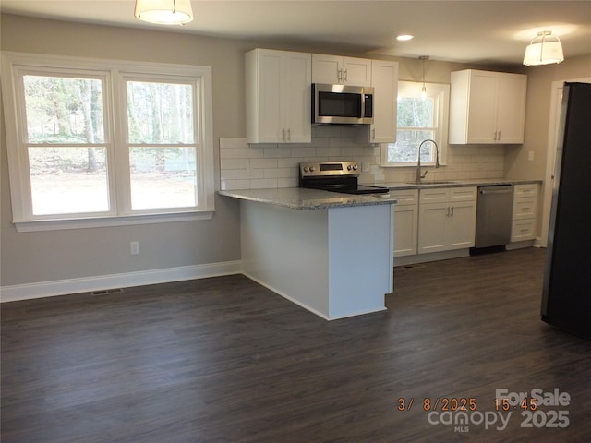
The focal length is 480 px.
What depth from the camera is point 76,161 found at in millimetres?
4219

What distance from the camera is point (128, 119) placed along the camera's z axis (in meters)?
4.39

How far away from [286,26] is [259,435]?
11.1ft

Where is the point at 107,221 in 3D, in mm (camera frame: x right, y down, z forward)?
(-1708, -4, 4379)

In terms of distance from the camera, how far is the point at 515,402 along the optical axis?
240 cm

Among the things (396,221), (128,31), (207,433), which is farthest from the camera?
(396,221)

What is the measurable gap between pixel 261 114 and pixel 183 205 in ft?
3.83

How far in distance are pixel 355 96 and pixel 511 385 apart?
3267 millimetres

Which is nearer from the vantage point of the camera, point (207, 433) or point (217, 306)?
point (207, 433)

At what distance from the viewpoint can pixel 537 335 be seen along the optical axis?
3262 mm

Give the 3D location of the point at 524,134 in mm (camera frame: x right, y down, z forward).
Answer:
(3062, -1165, 6430)

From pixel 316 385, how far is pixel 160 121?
9.88 feet

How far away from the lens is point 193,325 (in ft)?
11.5

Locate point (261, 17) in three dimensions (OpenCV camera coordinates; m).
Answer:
(-0.28, -1.67, 3.95)

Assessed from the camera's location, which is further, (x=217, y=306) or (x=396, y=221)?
(x=396, y=221)

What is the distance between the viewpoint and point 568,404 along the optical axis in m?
2.38

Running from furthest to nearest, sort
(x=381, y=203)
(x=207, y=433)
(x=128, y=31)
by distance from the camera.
(x=128, y=31) → (x=381, y=203) → (x=207, y=433)

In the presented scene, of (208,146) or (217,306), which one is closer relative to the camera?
(217,306)

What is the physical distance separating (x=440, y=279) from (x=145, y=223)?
9.56 feet

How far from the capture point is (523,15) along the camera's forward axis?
3936 millimetres

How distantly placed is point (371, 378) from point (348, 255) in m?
1.12

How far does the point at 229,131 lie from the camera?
4.80 metres

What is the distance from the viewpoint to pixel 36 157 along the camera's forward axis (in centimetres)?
407
